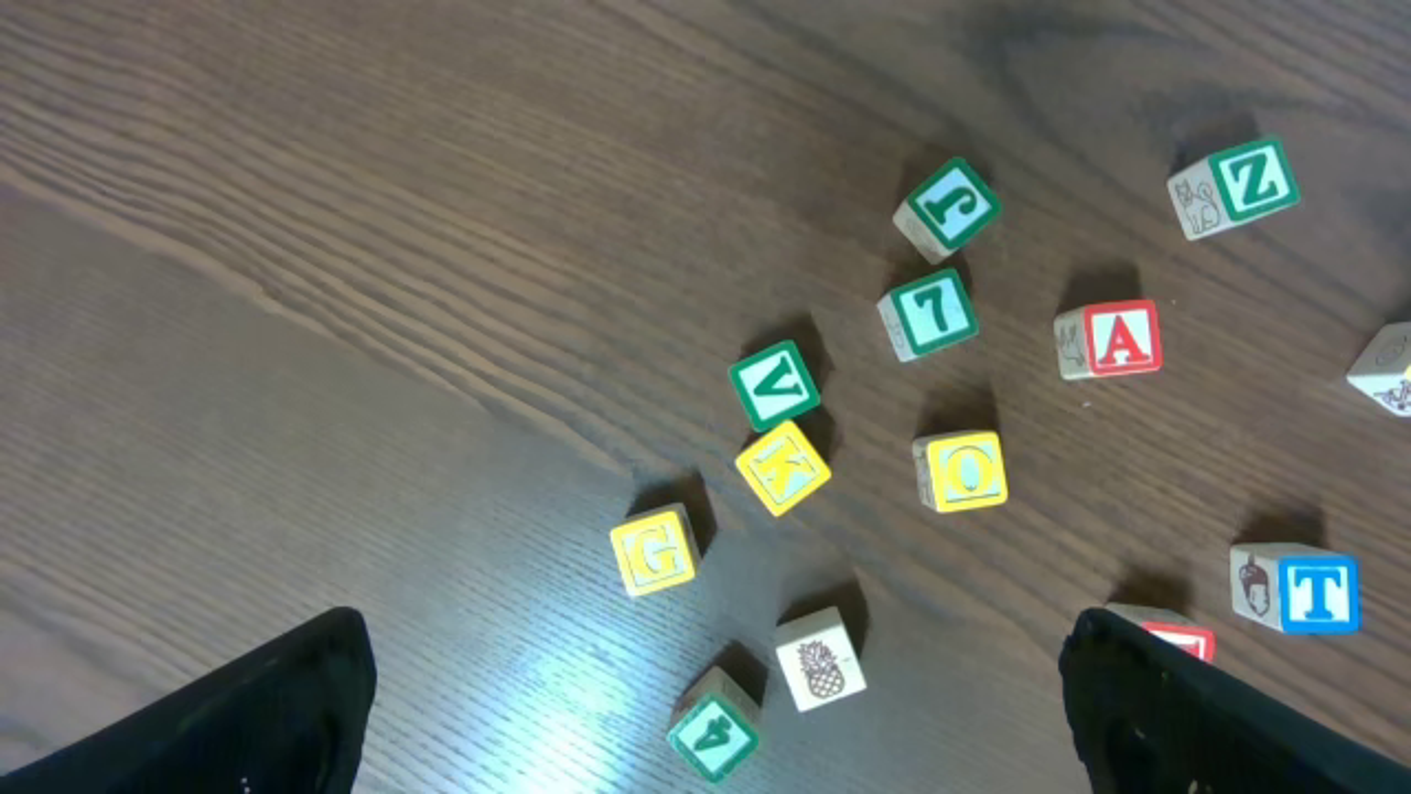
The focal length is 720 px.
**Not the length, the width: how wide is the yellow cube @ column 785, row 473?
A. 2.9 cm
B. 5.5 cm**
A.

**Please report the distance between the lens and the yellow cube @ column 785, row 473.
A. 19.2 cm
B. 29.9 cm**
B.

**I want to know how far the pineapple block @ column 816, row 651 is from the camera.
A. 29.7 cm
B. 19.9 cm**
A.

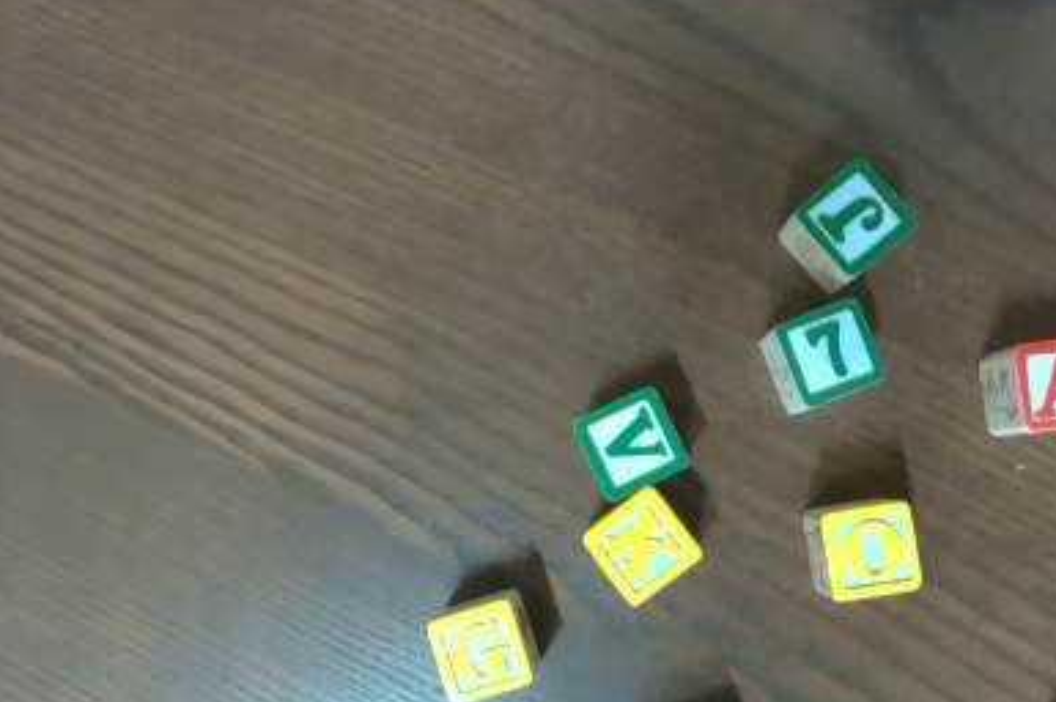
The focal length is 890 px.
**Please report the distance between the lens and the yellow cube @ column 645, row 552.
A. 29.9 cm
B. 56.4 cm
C. 8.4 cm
D. 15.9 cm**
A.

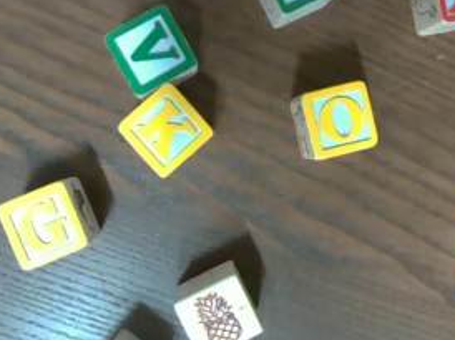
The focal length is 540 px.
**Please report the distance between the lens and the pineapple block @ column 215, row 306.
A. 11.5 cm
B. 23.3 cm
C. 5.7 cm
D. 47.2 cm**
B.

